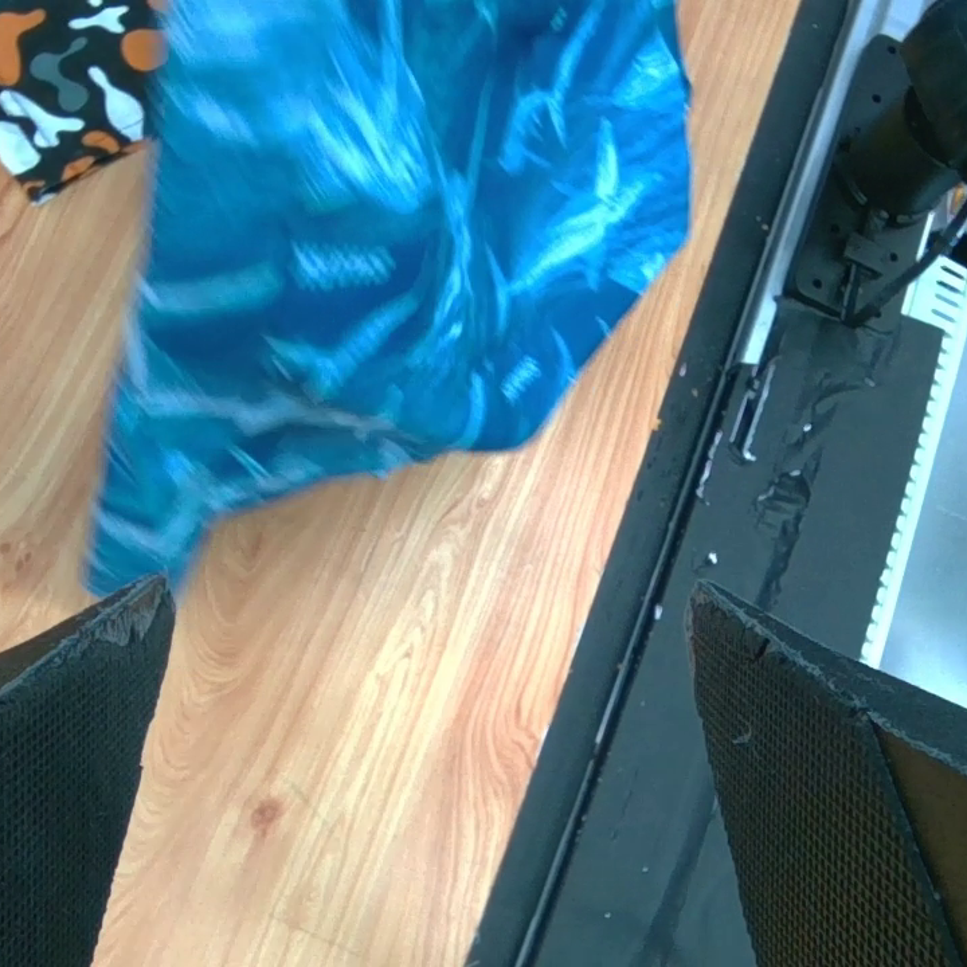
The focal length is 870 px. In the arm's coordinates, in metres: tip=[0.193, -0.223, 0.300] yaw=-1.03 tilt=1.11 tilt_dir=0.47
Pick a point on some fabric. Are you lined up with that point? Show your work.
Fabric: at (40, 62)
Spot straight below the gripper: (346, 662)
Gap right in the image ≈ -0.166 m
Gap up in the image ≈ 0.295 m
Image right, in the arm's axes = (cos(yaw), sin(yaw)) = (cos(-1.03), sin(-1.03)) = (0.515, -0.857)
Image up, in the arm's axes = (-sin(yaw), cos(yaw)) = (0.857, 0.515)
Move = gap right · image right + gap up · image up = -0.166 · (0.515, -0.857) + 0.295 · (0.857, 0.515) = (0.167, 0.294) m
Goal = tip + move = (0.193, -0.223) + (0.167, 0.294) = (0.360, 0.071) m
Distance to move = √(0.167² + 0.294²) = 0.338 m
Lined up (within 0.02 m)? 0.338 ≥ 0.02, so no
